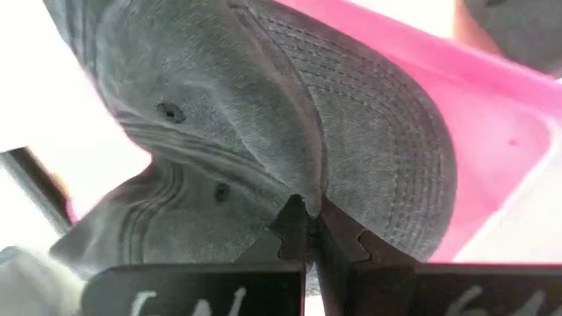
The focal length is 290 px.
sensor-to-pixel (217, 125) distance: 10.9 cm.
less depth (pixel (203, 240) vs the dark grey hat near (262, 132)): The dark grey hat near (262, 132).
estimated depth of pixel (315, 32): 9.9 cm.
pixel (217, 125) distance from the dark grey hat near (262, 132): 2.3 cm.
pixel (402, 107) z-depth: 11.0 cm.
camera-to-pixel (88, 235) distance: 12.0 cm.
